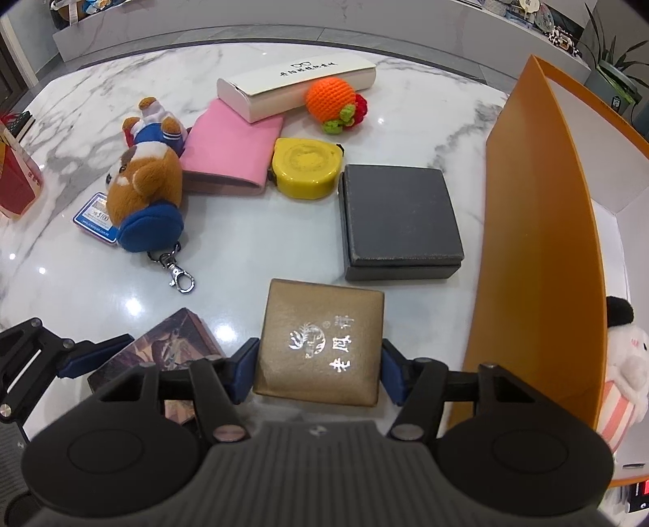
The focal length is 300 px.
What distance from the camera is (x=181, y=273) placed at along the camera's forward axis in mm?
192

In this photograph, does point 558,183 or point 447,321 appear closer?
point 558,183

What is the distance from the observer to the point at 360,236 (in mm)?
171

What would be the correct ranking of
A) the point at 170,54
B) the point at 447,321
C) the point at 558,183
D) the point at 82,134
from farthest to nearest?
the point at 170,54
the point at 82,134
the point at 447,321
the point at 558,183

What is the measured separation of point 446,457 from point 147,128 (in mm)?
257

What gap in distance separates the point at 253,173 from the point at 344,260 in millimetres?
90

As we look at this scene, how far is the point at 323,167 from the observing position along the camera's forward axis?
206mm

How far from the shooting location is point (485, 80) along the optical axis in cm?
101.0

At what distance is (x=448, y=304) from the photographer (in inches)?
7.57

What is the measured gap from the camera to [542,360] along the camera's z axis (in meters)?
0.097

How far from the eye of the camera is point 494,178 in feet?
0.708

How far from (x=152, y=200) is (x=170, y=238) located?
0.094ft

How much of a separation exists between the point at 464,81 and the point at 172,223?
1.257 ft

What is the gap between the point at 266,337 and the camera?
124 mm

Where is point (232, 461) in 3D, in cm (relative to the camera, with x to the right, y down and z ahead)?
(-1.7, 3.5, 4.8)

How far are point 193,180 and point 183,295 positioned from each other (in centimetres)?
8.8

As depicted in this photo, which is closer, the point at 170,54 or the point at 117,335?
the point at 117,335

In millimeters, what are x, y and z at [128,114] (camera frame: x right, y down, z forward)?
(-223, -185, 267)

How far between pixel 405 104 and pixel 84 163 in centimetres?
35.0

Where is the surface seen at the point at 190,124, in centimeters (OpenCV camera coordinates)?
(-12.8, -14.8, 25.5)

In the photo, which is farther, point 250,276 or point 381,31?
point 381,31

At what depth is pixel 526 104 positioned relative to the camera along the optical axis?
16.3 centimetres

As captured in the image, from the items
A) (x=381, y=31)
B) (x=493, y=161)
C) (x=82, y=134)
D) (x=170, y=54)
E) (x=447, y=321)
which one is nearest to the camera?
(x=447, y=321)
